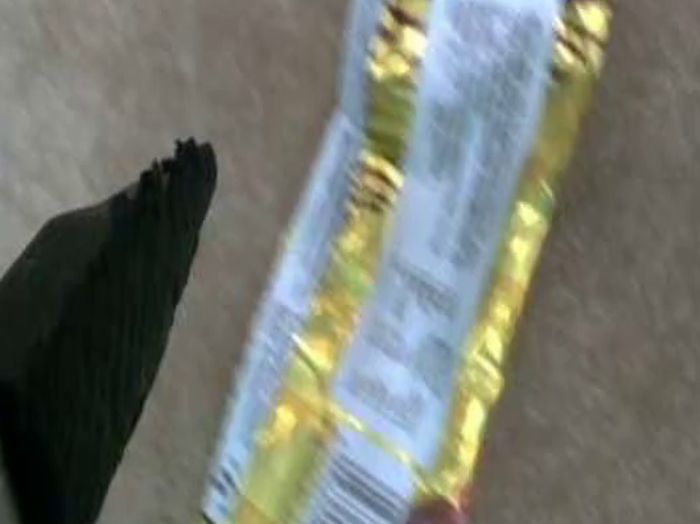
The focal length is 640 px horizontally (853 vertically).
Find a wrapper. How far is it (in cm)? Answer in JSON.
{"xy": [427, 223], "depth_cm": 18.7}
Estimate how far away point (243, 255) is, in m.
0.209
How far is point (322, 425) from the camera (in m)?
0.188
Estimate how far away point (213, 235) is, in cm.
21.0
